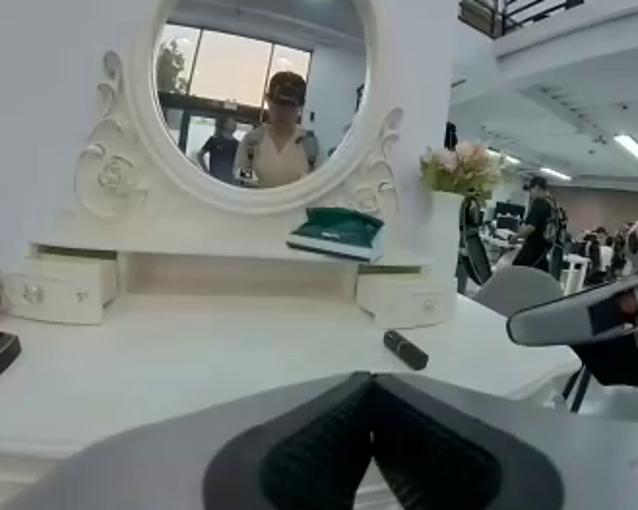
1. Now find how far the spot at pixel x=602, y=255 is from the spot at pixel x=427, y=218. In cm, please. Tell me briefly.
Looks like 525.3 centimeters.
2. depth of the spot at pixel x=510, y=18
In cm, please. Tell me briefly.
Its depth is about 226.6 centimeters.
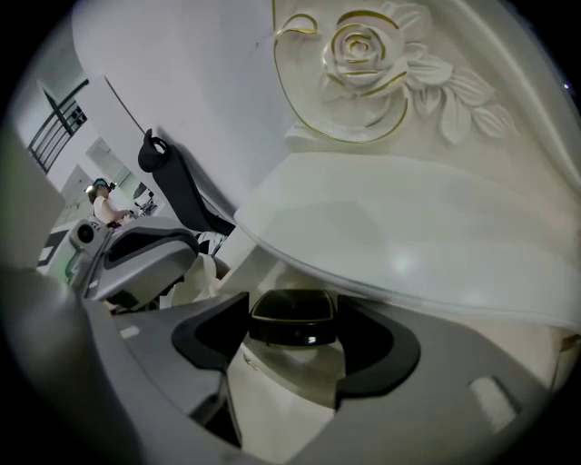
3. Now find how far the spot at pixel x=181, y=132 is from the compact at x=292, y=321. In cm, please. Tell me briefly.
Looks like 62.9 centimeters.
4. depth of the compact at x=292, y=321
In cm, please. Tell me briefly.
Its depth is about 8.7 centimeters.
